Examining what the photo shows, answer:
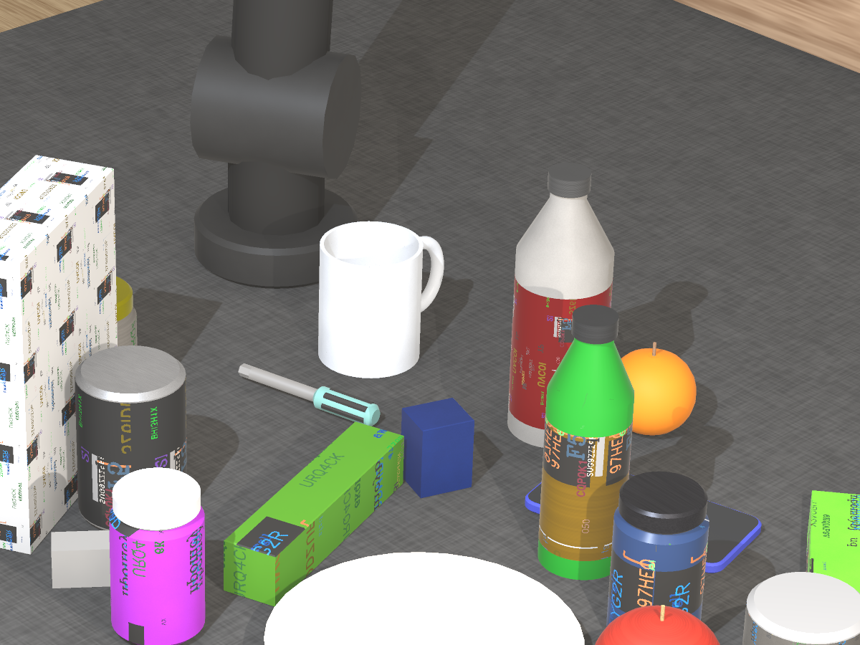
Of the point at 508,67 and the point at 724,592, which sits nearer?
the point at 724,592

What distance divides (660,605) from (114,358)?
422 millimetres

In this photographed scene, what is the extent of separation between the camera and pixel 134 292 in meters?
2.370

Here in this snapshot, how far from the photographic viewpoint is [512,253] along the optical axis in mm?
2448

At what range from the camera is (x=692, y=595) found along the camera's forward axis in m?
1.936

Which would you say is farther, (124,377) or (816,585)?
(124,377)

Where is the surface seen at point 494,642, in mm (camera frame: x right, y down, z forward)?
(41, 205, 1955)

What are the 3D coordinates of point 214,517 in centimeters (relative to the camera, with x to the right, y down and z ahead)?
(-14.7, 13.3, 208.5)

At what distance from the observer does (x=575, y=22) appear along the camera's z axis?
2874mm

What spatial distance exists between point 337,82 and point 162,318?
0.737 ft

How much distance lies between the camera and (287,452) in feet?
7.098

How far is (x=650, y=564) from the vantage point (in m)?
1.916

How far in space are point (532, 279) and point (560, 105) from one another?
60.4cm

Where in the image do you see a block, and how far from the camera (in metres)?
(437, 447), 2.100 metres

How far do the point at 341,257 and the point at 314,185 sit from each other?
11.6cm

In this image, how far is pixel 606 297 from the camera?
84.23 inches

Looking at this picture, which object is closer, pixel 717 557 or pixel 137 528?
pixel 137 528

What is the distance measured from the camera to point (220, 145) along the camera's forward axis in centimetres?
235.2

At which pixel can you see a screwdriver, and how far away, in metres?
(319,396), 2.207 metres
